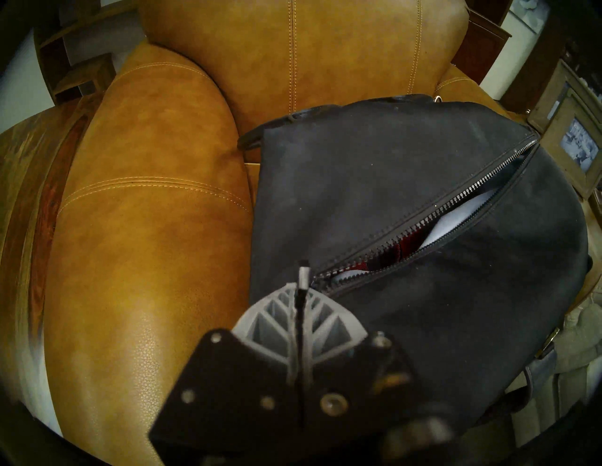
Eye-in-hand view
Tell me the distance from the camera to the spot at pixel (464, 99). It's roughly 0.508m from the lens.
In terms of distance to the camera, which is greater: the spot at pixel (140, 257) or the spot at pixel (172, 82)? The spot at pixel (172, 82) is further.
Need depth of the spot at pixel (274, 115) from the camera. It's 0.445m away.
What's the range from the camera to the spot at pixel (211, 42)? Depth: 0.353m.
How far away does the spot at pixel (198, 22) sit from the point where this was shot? Depth: 0.329m.
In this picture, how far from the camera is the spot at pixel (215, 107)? It's 0.362m away.
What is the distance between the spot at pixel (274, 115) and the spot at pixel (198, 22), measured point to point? Around 0.220m, point to point.
